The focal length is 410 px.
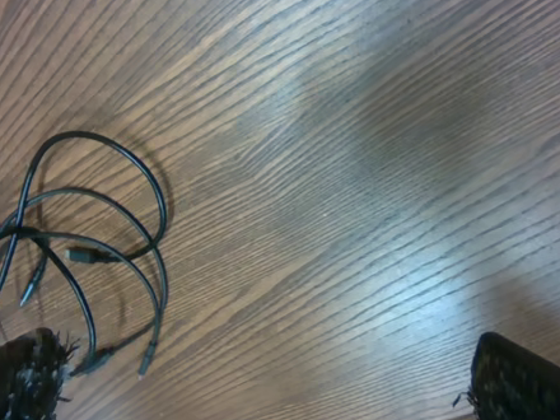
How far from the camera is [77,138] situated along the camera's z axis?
0.31 metres

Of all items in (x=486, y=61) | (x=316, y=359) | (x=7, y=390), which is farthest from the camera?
(x=316, y=359)

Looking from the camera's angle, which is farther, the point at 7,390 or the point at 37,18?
the point at 37,18

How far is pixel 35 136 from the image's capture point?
0.31 meters

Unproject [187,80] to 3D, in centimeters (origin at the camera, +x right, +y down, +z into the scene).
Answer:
(-6.2, -8.7, 27.4)

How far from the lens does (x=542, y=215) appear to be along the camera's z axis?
263mm

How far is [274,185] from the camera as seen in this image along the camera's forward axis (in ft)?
0.95

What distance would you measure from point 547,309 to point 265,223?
20.5cm

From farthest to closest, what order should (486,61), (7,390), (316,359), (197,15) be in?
(316,359), (197,15), (486,61), (7,390)

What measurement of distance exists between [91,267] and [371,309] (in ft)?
0.78

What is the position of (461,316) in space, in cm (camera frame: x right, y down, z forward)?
(13.1, 7.7, 30.2)

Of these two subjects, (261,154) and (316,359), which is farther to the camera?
(316,359)

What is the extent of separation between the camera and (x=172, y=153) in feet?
0.97

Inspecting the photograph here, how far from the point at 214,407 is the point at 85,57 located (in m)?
0.32

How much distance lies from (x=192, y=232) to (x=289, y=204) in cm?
8.1

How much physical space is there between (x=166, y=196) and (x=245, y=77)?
10.9 cm

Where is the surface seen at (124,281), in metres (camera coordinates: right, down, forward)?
(-0.134, 0.061, 0.353)

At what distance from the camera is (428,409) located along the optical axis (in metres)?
0.34

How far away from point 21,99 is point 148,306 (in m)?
0.19

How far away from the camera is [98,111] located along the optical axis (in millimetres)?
295

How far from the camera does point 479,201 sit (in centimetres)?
26.7

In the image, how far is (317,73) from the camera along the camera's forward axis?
0.26 metres

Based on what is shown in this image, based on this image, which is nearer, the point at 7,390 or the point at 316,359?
the point at 7,390
